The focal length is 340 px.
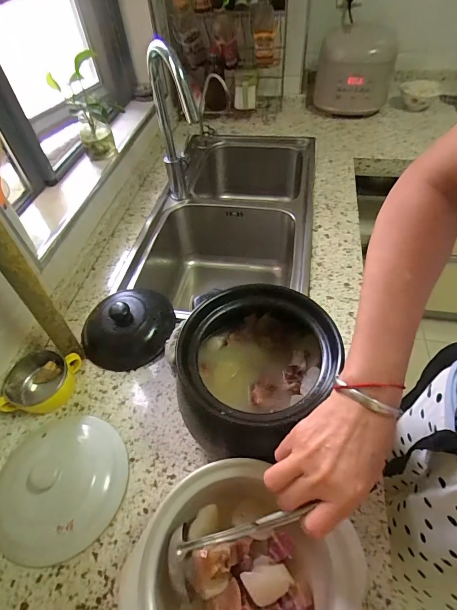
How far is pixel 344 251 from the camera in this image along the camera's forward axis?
29.50 inches

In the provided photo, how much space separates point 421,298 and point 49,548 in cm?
51.2

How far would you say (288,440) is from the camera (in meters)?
0.318

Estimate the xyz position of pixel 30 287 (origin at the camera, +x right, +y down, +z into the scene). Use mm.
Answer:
(-272, -24, 469)

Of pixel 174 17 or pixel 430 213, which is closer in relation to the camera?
pixel 430 213

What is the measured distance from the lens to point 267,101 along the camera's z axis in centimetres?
113.6

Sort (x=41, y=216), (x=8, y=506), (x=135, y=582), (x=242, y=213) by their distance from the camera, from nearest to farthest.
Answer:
(x=135, y=582), (x=8, y=506), (x=41, y=216), (x=242, y=213)

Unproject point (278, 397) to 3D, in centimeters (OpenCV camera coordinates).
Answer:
(7.0, 12.9, 47.5)

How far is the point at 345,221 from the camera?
0.811 metres

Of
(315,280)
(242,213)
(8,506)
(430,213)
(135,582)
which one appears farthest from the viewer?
(242,213)

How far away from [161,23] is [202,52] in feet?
0.430

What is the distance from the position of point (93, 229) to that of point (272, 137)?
0.657 metres

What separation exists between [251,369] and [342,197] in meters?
0.575

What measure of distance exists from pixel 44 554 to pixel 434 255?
1.814ft

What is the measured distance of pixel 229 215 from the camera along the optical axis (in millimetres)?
913

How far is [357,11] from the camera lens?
3.633 feet

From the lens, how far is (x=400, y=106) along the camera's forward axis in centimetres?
115.6

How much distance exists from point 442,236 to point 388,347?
115 mm

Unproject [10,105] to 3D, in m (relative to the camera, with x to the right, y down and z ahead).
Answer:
(-0.408, -0.374, 0.640)

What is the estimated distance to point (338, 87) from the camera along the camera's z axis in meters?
1.033

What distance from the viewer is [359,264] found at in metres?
0.719

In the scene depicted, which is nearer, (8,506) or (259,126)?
(8,506)

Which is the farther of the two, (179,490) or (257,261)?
(257,261)
